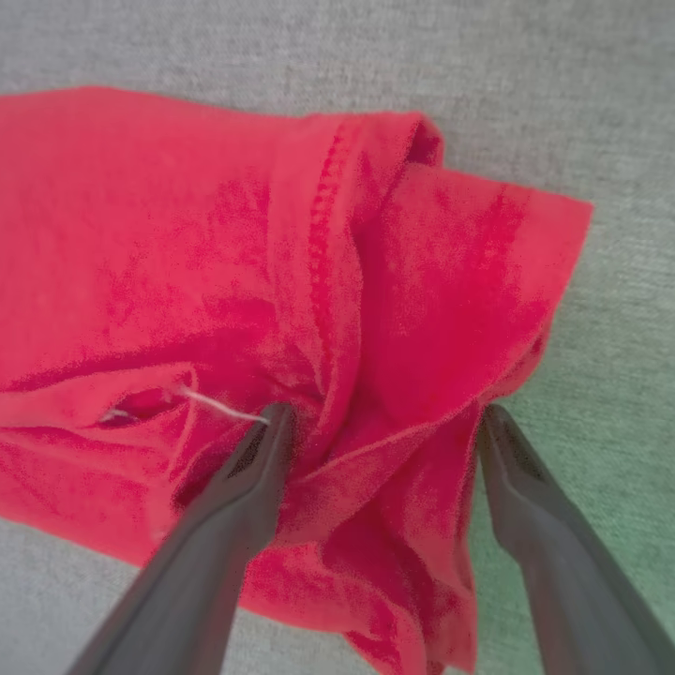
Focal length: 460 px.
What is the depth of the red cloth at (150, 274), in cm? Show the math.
True span ≈ 13.0 cm
Edges: (81, 544), (195, 104)
Span in the image = √((195 - 81)² + (544 - 104)²) = 455 px
Depth = focal length × true span / span in the image = 460 × 13.0 / 455 = 13.1 cm
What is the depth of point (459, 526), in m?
0.104
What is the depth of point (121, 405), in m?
0.124
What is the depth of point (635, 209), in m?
0.097
